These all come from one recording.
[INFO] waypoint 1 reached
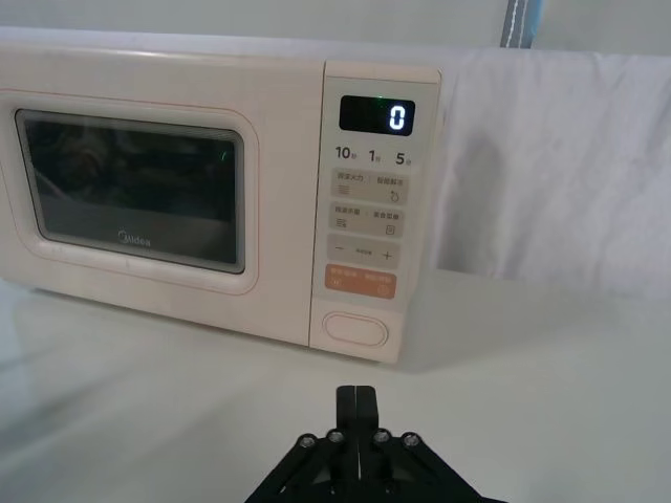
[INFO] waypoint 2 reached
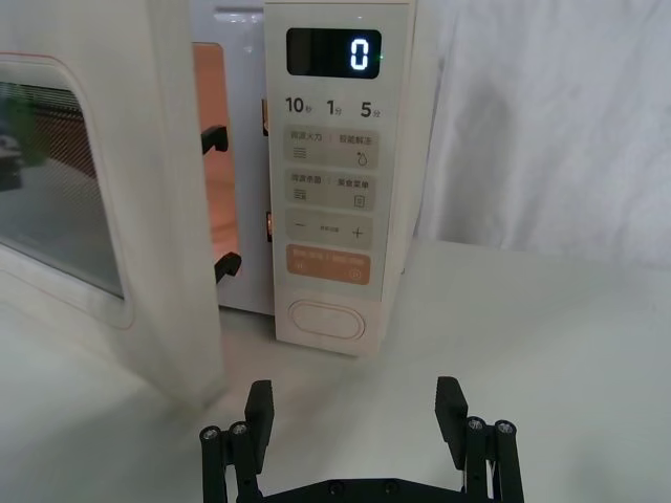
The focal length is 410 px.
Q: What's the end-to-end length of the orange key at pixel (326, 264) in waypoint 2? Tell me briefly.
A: Maybe 5.8 cm.
